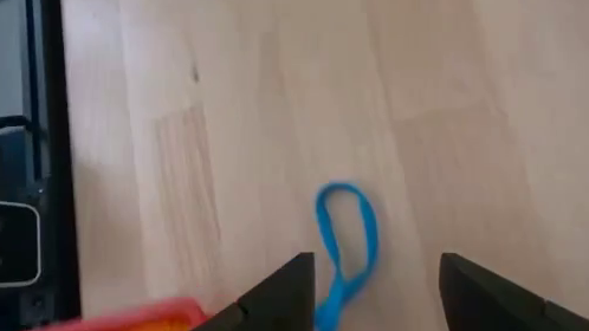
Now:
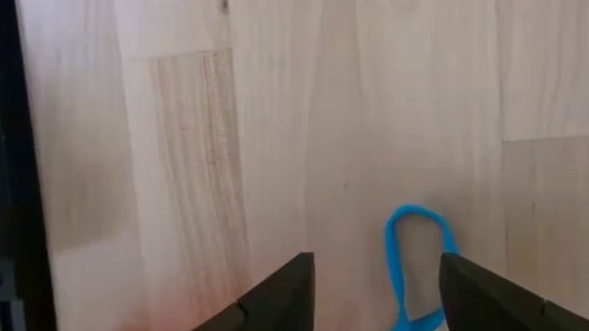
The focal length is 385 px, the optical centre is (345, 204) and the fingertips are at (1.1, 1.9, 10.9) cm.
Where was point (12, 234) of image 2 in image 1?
[54, 264]
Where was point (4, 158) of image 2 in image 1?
[52, 205]
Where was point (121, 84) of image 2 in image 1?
[131, 141]
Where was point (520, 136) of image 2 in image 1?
[406, 116]
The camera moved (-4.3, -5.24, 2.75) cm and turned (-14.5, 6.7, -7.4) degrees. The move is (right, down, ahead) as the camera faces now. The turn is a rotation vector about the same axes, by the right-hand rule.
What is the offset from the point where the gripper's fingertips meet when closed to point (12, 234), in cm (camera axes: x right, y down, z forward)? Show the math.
Match in image 1: (54, 264)
Lens distortion: small
With the camera's turn undone = (54, 264) rotated by (14.5, -6.7, 7.4) degrees = (-25, 122)
Parallax in y = 122 − 234 = -112 px
Pixels from centre = 122 − 204 = -82 px
Depth = (focal length × move down − pixels from centre × move ahead) ÷ parallax = (385 × (-5.24) − (-82) × 2.75) ÷ (-112) = (-2017.4 − (-225.5)) ÷ (-112) = -1791.9 ÷ (-112) = 16.0 cm
Right of the camera ≈ -14.0 cm
Down from the camera ≈ 1.3 cm
Offset = (right, down, depth) − fingertips = (-14.0, 1.3, 16.0) − (1.1, 1.9, 10.9) = (-15.1, -0.6, 5.1) cm
Would the fingertips close on that exact spot? no
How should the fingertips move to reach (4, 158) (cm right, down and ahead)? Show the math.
Match in image 1: (52, 205)
Lens distortion: small
With the camera's turn undone = (52, 205) rotated by (14.5, -6.7, 7.4) degrees = (-34, 52)
Parallax in y = 52 − 158 = -106 px
Pixels from centre = 52 − 204 = -152 px
Depth = (focal length × move down − pixels from centre × move ahead) ÷ parallax = (385 × (-5.24) − (-152) × 2.75) ÷ (-106) = (-2017.4 − (-418)) ÷ (-106) = -1599.4 ÷ (-106) = 15.1 cm
Right of the camera ≈ -13.6 cm
Down from the camera ≈ -1.8 cm
Offset = (right, down, depth) − fingertips = (-13.6, -1.8, 15.1) − (1.1, 1.9, 10.9) = (-14.7, -3.7, 4.2) cm
Would the fingertips close on that exact spot? no
